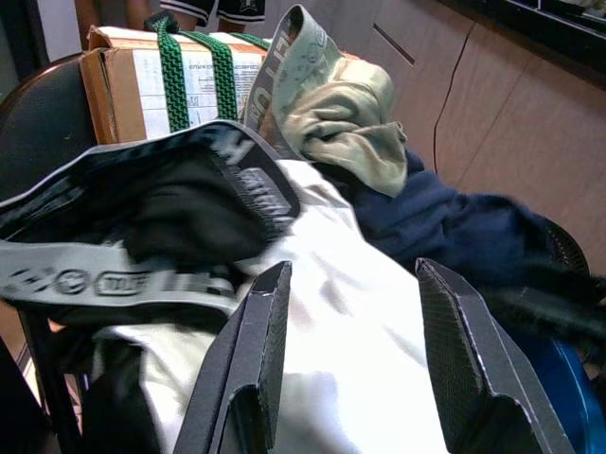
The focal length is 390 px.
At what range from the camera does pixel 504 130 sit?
0.76 m

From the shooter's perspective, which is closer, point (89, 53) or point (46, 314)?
point (46, 314)

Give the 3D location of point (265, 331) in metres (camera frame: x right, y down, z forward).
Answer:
(-0.008, 0.021, 0.075)

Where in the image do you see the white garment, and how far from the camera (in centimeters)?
(350, 313), 19.4 centimeters

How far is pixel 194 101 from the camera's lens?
282mm

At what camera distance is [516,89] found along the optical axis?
743 millimetres

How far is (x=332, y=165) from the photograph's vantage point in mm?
265

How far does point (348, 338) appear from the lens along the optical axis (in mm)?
181

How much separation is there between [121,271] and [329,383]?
4.55 inches

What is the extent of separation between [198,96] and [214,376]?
0.26 meters

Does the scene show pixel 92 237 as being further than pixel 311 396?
Yes

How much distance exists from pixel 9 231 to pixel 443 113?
92.6 cm

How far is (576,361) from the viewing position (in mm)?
267

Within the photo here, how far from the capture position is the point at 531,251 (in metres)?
0.29

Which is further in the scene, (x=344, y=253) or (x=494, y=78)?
(x=494, y=78)

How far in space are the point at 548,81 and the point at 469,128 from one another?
18.7 cm

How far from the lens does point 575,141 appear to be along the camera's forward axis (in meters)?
0.63

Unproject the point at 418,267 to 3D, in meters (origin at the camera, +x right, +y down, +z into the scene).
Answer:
(0.031, 0.012, 0.106)
